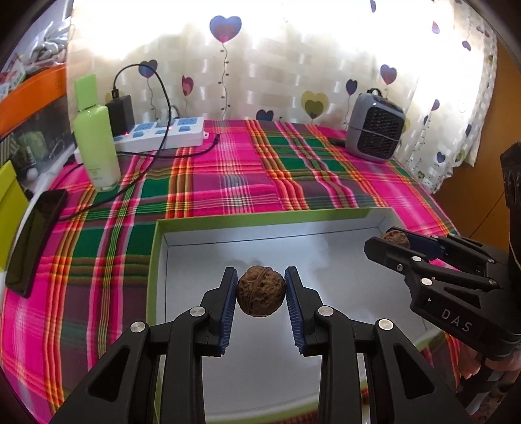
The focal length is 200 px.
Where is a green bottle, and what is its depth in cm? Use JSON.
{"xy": [96, 143], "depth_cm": 16.1}
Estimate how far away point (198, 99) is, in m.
0.360
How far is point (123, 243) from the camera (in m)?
0.162
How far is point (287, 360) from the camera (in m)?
0.119
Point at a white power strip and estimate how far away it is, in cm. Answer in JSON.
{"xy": [184, 140], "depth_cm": 28.1}
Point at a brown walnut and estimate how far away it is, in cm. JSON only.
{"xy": [260, 291], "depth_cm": 10.3}
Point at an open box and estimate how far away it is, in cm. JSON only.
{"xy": [156, 254], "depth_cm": 13.4}
